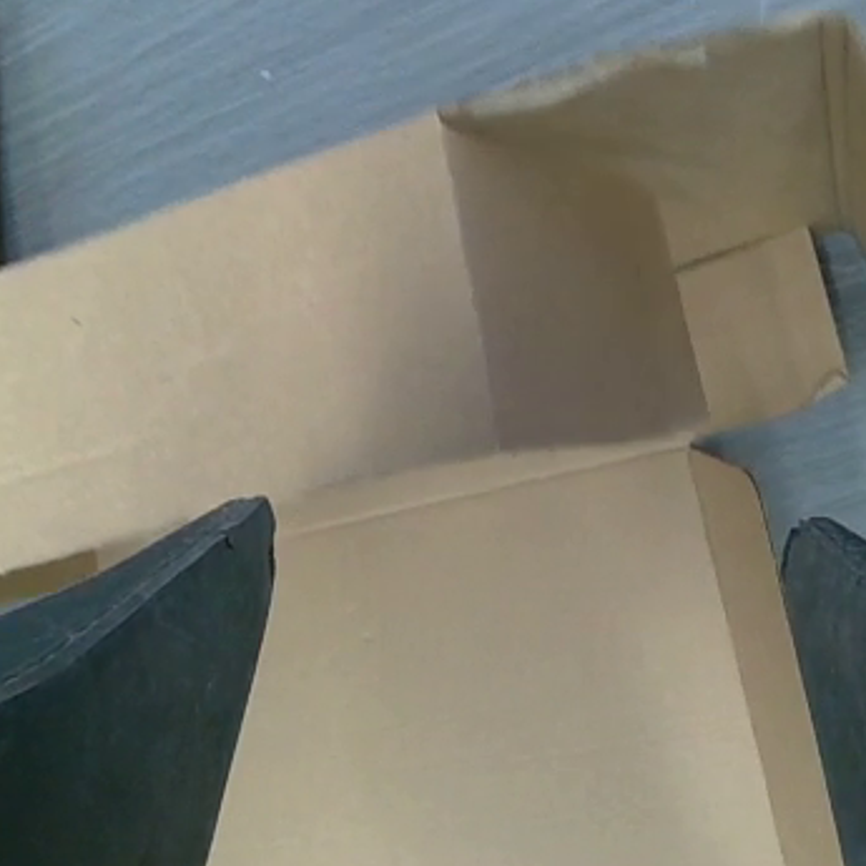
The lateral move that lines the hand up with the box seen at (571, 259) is 8 mm to the right.
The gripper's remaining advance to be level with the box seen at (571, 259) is 72 mm.
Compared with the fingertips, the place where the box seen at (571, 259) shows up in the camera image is higher.
